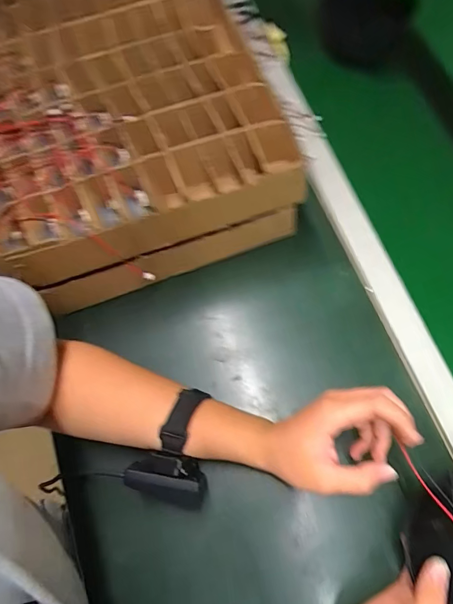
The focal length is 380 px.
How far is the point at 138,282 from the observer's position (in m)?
0.47

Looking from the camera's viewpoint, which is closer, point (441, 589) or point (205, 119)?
point (441, 589)

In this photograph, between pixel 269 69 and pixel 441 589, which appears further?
pixel 269 69

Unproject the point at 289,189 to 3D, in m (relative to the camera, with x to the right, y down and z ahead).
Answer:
(0.070, -0.112, 0.416)

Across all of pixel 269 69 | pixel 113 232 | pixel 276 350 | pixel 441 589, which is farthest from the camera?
pixel 269 69

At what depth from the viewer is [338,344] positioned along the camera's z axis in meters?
0.42

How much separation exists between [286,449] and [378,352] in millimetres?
168

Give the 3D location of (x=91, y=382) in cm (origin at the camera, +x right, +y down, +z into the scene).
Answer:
(-12.4, 8.1, 37.5)

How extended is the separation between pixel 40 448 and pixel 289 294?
0.45 meters

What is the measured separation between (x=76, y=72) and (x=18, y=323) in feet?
1.06

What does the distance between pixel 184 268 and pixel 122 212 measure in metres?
0.10

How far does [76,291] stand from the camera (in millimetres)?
451

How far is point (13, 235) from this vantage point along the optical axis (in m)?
0.41

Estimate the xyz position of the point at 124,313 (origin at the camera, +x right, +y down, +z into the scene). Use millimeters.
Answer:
(-117, 20, 481)

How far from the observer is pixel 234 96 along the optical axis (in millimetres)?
439

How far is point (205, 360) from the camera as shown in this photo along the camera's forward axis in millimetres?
439

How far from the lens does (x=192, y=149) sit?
0.42 metres

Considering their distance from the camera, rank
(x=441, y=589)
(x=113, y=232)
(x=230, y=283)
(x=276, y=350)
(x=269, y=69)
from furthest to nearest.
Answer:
(x=269, y=69), (x=230, y=283), (x=276, y=350), (x=113, y=232), (x=441, y=589)

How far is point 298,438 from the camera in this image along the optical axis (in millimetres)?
301

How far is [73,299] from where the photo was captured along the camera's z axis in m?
0.46

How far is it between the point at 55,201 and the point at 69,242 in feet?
0.16

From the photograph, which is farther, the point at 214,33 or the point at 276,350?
the point at 214,33

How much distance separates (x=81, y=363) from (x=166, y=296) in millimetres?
136
